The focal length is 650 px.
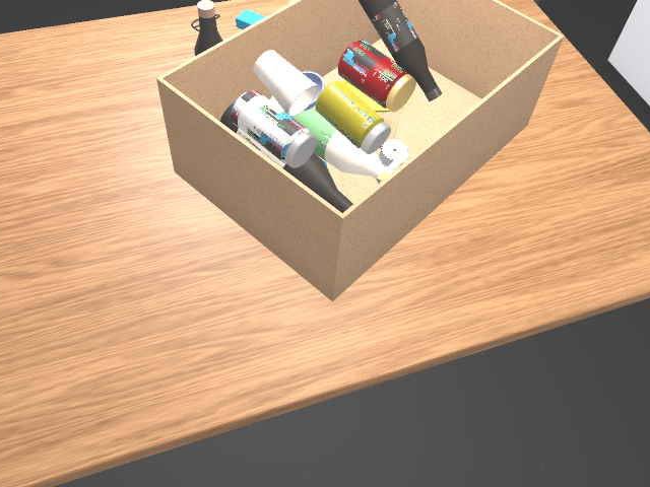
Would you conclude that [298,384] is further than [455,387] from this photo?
No

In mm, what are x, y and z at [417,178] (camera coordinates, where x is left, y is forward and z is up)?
(-147, 1031, 103)

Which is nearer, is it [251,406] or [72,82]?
[251,406]

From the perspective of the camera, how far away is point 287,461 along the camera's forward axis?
5.190ft

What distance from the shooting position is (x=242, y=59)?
1.166 metres

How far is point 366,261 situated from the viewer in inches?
42.53

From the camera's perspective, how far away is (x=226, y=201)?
44.60 inches

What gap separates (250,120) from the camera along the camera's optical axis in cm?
105.5

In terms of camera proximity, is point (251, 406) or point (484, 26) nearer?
point (251, 406)

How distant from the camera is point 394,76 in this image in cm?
124.5

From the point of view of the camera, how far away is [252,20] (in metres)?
1.467

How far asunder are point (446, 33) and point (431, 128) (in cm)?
20.5

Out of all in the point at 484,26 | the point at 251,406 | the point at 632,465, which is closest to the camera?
the point at 251,406

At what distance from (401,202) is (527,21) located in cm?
45.7

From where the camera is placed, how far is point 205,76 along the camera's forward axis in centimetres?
112.0

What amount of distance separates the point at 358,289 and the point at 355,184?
0.760ft

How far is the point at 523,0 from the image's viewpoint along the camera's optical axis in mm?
1622

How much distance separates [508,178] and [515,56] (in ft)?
0.780

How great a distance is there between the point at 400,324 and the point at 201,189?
0.431m

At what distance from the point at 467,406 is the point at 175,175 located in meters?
0.971

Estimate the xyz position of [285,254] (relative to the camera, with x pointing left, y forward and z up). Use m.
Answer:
(0.065, 1.091, -0.018)

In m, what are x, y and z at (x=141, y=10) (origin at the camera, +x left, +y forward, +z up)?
(0.726, 2.604, 0.923)

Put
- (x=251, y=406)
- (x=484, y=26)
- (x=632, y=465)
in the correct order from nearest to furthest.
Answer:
(x=251, y=406) → (x=484, y=26) → (x=632, y=465)
